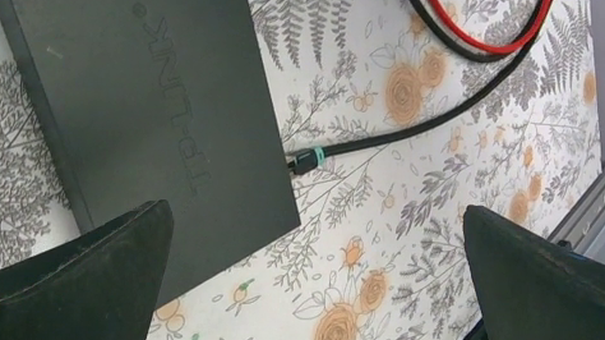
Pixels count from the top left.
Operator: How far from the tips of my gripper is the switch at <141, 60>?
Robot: 10.6 centimetres
